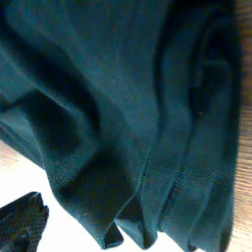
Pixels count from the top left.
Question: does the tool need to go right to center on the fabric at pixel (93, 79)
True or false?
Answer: false

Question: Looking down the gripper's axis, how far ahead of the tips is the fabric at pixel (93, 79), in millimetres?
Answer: About 48 mm.

